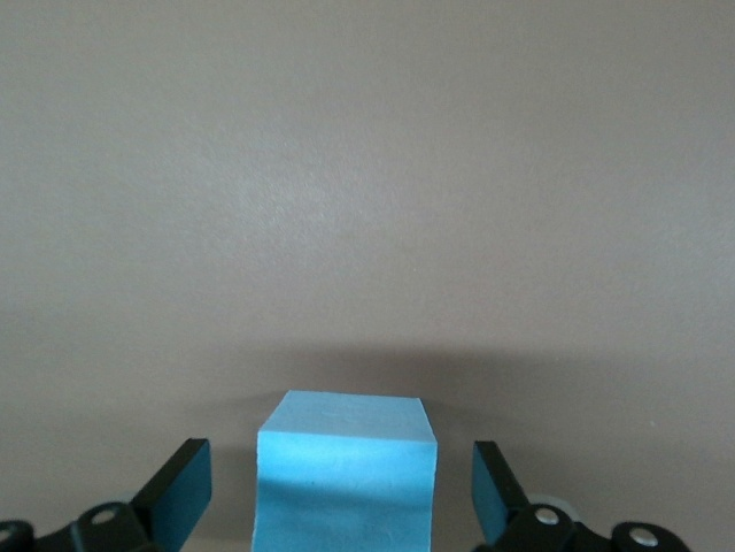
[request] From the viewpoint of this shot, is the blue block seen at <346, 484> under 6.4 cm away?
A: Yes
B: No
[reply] B
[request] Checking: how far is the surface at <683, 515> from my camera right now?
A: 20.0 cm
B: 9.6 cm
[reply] A
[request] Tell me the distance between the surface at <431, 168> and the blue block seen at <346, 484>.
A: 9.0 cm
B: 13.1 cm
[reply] B
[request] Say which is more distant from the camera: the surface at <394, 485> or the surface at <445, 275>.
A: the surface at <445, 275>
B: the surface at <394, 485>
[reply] A
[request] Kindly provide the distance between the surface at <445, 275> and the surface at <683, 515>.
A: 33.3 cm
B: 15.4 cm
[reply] B
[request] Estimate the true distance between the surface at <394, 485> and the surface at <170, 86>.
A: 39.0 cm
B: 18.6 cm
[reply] B
